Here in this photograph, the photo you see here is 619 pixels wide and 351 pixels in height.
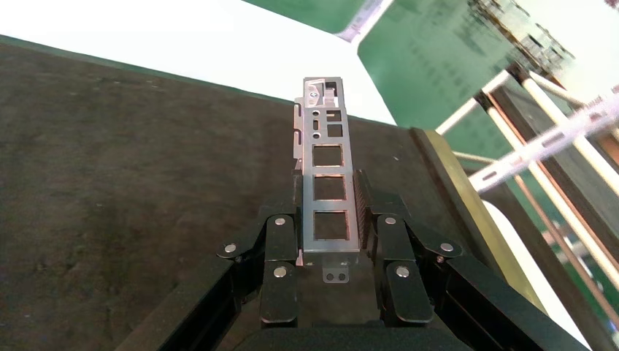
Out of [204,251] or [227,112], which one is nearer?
[204,251]

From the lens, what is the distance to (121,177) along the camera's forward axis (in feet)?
0.635

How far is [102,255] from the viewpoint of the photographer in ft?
0.546

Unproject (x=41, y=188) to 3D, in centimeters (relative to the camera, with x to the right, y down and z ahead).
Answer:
(-14.4, 0.5, 16.9)

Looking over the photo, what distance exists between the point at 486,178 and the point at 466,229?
17.0 centimetres

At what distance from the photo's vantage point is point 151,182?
0.202 meters

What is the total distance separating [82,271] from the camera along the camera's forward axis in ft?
0.521

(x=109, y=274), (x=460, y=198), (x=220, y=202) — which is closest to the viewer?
(x=109, y=274)

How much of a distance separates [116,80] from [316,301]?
8.37 inches

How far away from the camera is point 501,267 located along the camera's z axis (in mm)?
328

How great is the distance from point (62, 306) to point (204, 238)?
0.075 meters

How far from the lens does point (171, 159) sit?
21.8 centimetres

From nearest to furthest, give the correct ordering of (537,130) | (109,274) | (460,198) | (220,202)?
(109,274), (220,202), (460,198), (537,130)

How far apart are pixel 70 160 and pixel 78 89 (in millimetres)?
58

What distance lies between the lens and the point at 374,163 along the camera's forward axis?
33.8cm

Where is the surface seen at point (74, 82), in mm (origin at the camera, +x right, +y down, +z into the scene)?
(-159, -65, 212)

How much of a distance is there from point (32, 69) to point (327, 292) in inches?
9.52

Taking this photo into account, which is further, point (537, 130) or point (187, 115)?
point (537, 130)

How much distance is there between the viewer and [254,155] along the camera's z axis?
0.846ft

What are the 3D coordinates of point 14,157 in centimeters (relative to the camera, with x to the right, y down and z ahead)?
(-16.1, -1.2, 17.1)

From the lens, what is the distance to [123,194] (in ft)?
0.619

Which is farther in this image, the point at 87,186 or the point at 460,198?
the point at 460,198

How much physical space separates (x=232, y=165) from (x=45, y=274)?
0.126m
